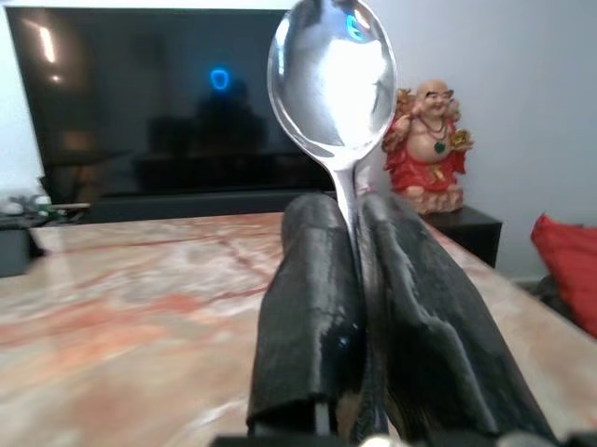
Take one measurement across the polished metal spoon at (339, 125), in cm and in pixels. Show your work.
Actual size ≈ 3.2 cm
Endpoints: (282, 125), (389, 125)
Apparent size = 389 - 282 = 107 px
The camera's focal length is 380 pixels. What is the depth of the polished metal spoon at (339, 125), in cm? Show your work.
Depth = focal length × actual size / apparent size = 380 × 3.2 / 107 = 11.4 cm
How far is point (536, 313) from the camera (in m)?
0.422
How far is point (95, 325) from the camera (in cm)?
41.4
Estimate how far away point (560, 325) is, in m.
0.399
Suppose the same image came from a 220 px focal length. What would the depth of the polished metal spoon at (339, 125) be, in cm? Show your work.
Depth = focal length × actual size / apparent size = 220 × 3.2 / 107 = 6.6 cm
